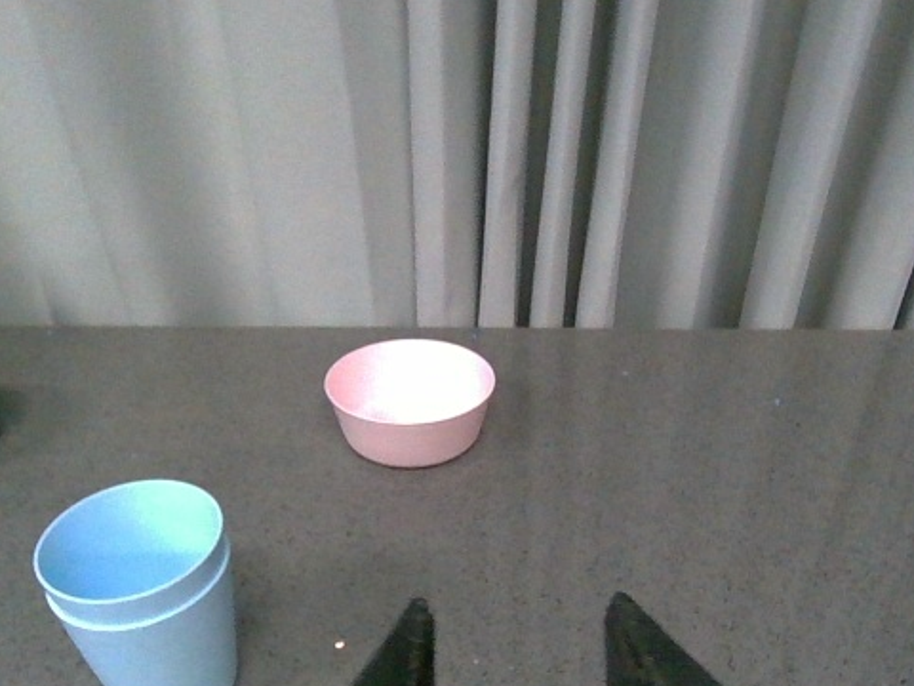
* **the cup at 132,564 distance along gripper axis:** 20.4 cm
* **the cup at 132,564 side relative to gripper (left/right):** left
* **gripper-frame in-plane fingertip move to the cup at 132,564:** 16.1 cm to the left / 15.8 cm down
